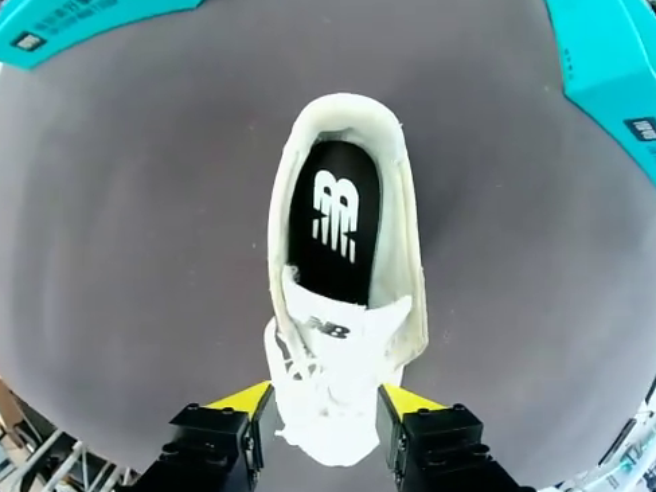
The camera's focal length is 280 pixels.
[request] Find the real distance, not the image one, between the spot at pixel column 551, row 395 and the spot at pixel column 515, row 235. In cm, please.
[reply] 24.7 cm.
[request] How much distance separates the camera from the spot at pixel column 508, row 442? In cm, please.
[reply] 26.4 cm.
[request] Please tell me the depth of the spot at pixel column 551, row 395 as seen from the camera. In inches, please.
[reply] 10.1 in.
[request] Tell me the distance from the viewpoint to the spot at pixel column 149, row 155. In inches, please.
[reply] 8.5 in.
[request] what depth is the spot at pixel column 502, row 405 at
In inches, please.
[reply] 10.0 in.
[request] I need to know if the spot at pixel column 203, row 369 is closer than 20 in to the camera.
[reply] Yes.
